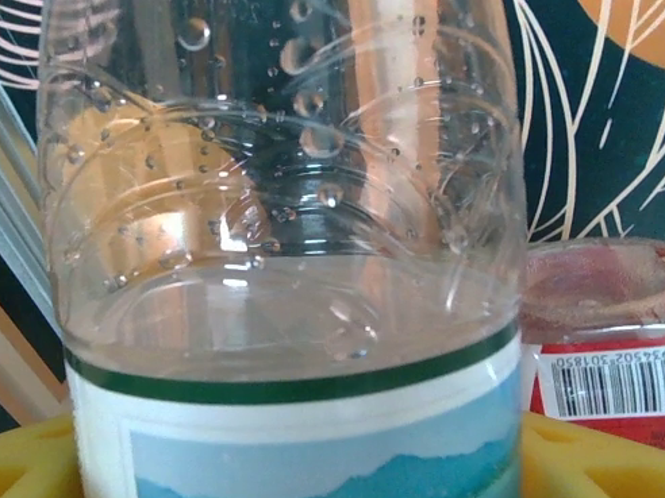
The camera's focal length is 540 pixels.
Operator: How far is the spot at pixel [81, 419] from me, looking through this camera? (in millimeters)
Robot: 65
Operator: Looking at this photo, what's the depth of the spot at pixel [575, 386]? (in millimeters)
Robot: 132
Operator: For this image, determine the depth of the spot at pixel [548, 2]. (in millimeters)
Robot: 234
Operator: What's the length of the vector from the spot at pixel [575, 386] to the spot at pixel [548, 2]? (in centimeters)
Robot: 17.7
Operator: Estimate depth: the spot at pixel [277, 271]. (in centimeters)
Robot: 6.3
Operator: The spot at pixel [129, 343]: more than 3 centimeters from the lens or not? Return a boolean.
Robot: true
